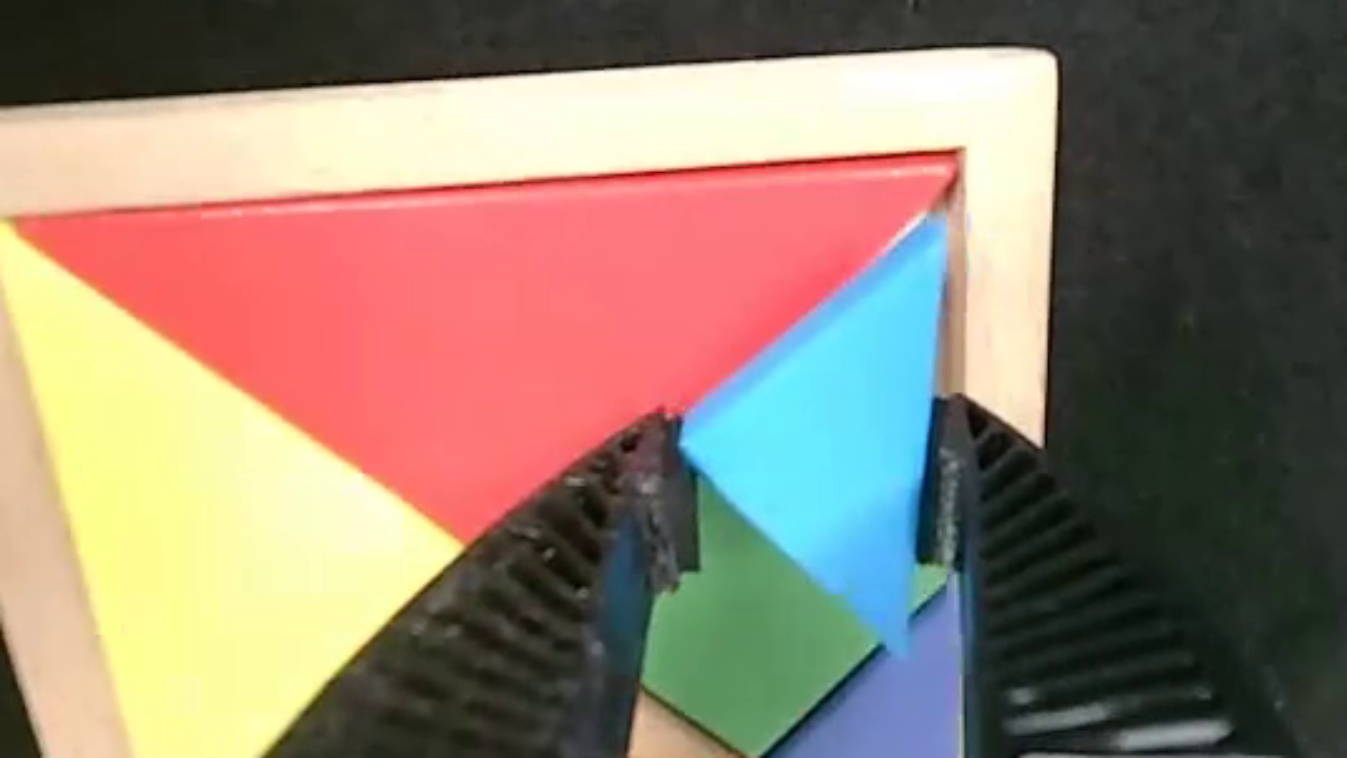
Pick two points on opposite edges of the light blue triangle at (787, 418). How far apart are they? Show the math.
Physical size ≈ 2.7 cm
Edge pixels: (693, 408), (928, 434)
Apparent size = √((928 − 693)² + (434 − 408)²) = 236 px
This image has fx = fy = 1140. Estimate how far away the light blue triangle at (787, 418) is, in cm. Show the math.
Distance = focal length × physical size / apparent size = 1140 × 2.7 / 236 = 13.0 cm
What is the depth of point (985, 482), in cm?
11.4
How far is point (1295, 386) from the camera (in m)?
0.154
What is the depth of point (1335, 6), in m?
0.138
